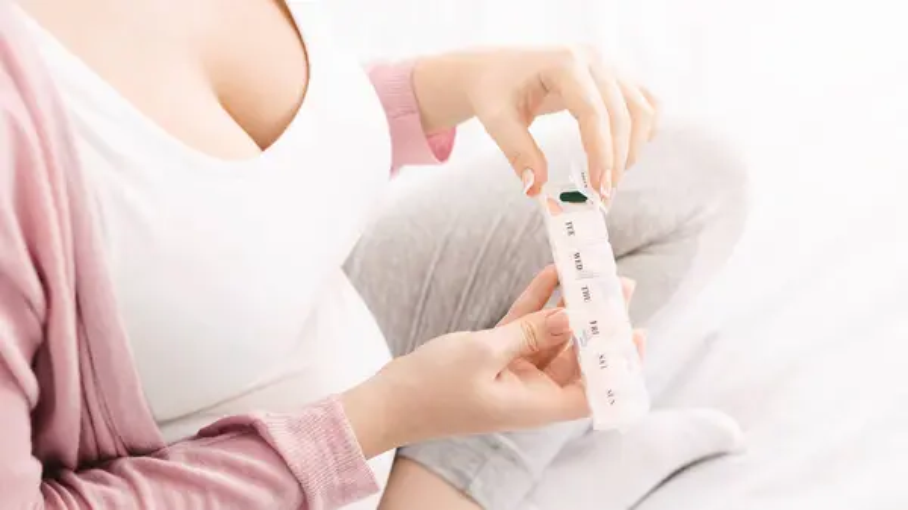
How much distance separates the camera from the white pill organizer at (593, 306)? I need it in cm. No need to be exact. 82 centimetres
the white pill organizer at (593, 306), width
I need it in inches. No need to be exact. 1 inch
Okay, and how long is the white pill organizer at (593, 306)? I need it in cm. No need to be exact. 13 centimetres
